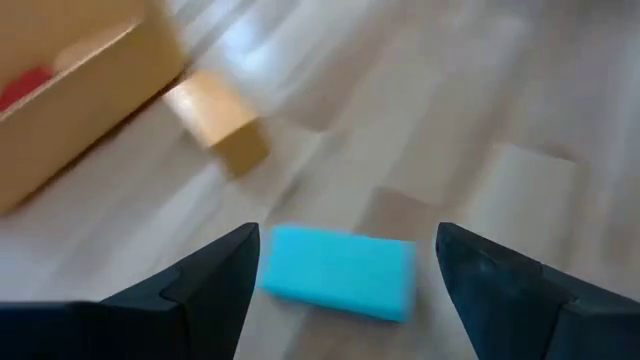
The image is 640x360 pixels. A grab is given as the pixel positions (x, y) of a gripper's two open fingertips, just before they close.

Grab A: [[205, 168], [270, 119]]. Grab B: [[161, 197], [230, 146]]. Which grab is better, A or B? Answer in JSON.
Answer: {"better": "A", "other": "finger_hits_object"}

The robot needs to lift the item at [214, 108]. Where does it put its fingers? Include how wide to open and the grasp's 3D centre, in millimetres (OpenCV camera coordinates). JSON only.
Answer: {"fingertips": [[191, 154], [260, 105]], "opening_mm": 51, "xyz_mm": [-58, -33, 197]}

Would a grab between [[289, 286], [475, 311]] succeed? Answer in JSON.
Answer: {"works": false, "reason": "finger_hits_object"}

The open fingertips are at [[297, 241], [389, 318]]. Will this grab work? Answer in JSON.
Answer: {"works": false, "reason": "too_narrow"}

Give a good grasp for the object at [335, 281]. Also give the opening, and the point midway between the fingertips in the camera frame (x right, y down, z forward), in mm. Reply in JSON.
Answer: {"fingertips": [[328, 341], [348, 221]], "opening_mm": 52, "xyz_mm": [8, 41, 141]}

